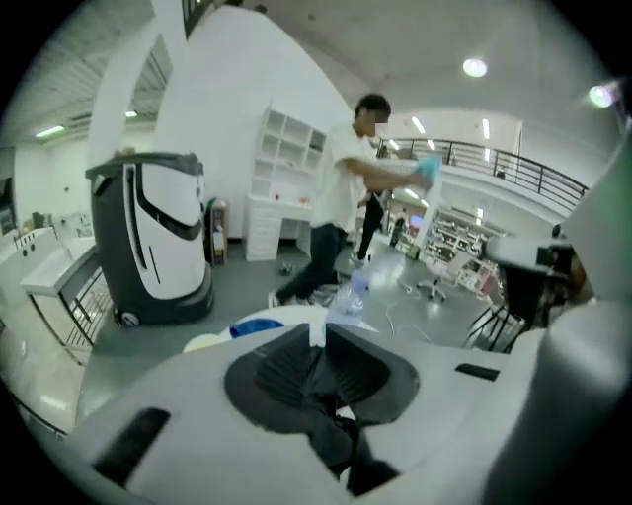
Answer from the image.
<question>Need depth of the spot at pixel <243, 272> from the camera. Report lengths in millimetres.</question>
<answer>1542</answer>
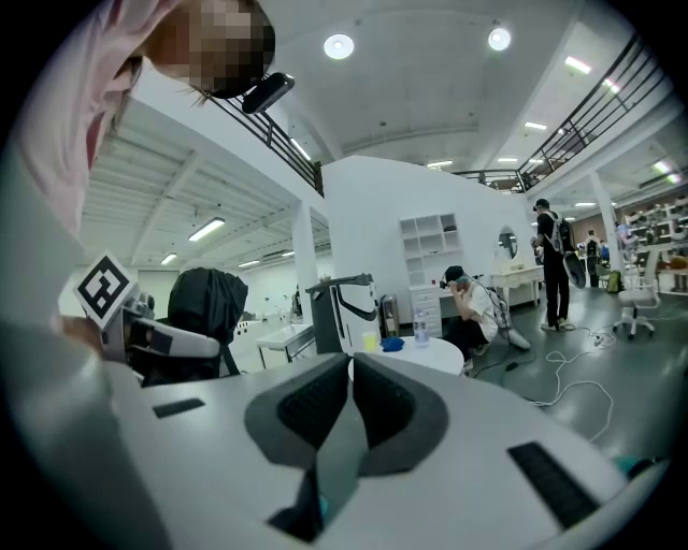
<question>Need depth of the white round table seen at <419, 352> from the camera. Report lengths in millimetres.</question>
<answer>655</answer>
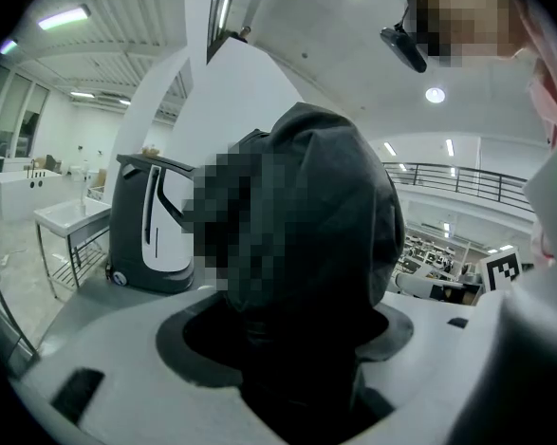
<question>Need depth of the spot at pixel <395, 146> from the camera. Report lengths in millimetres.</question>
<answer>4621</answer>
